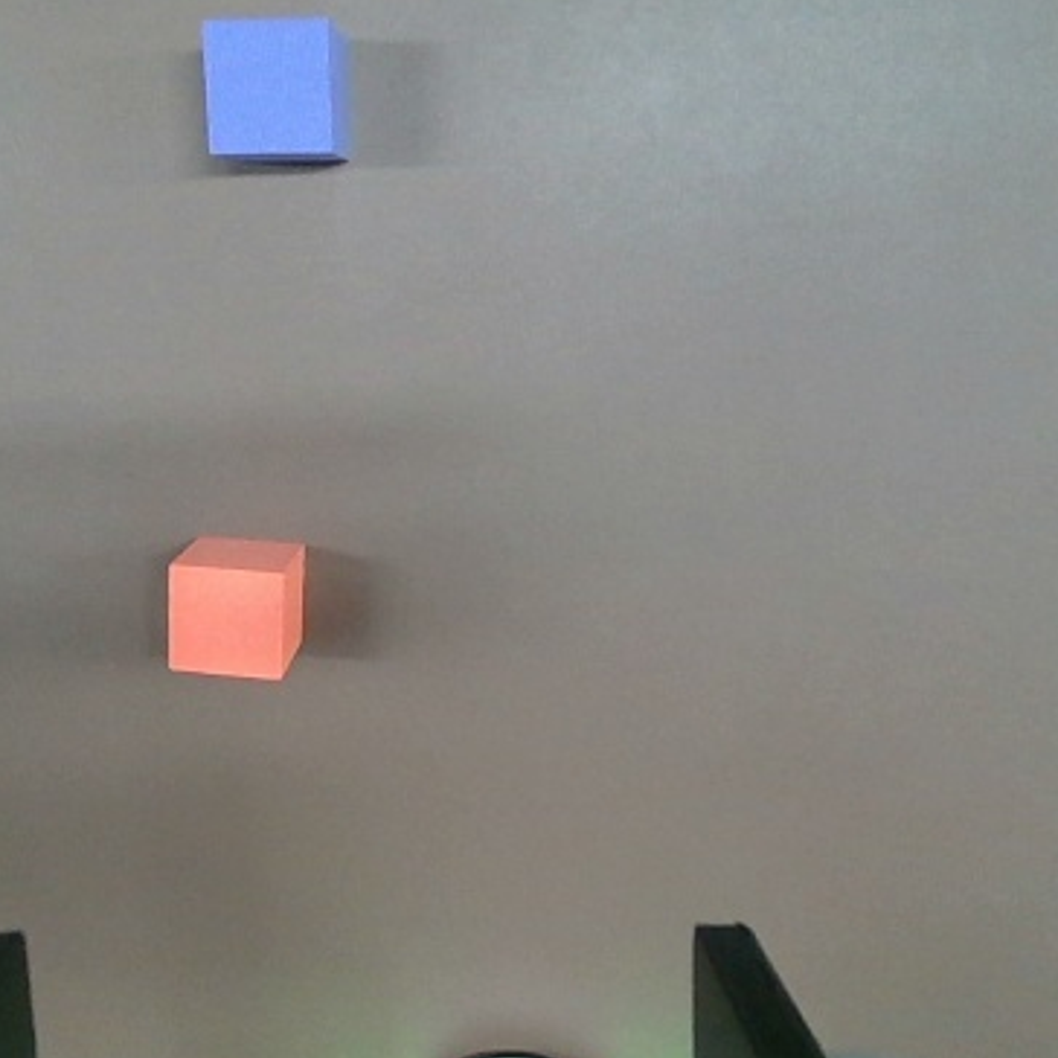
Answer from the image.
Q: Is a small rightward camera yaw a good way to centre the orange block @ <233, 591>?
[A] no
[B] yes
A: [A]
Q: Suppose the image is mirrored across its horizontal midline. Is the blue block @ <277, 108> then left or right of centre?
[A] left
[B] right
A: [A]
